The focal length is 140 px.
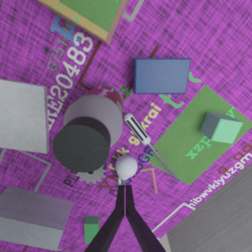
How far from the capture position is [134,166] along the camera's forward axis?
0.607 ft

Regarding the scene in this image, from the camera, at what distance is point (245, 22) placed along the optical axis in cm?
14.6

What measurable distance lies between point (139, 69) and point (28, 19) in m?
0.120

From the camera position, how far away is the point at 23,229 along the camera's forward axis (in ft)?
0.650

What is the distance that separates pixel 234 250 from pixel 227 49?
0.608 m

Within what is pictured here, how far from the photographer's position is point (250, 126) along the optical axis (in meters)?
0.192

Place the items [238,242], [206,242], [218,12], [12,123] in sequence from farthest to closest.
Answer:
[206,242], [238,242], [12,123], [218,12]

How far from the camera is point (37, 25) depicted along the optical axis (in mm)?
145

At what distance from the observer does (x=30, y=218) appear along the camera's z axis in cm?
19.8

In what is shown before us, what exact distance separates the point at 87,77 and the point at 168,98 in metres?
0.099

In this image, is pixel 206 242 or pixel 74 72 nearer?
pixel 74 72

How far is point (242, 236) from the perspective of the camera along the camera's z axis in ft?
1.494

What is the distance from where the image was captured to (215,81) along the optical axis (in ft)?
0.553

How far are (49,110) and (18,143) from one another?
6.3 centimetres

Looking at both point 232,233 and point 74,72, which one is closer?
point 74,72

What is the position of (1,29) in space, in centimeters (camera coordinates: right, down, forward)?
(-12.5, -9.8, 14.6)

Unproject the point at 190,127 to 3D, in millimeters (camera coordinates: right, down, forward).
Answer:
(86, 2, 191)

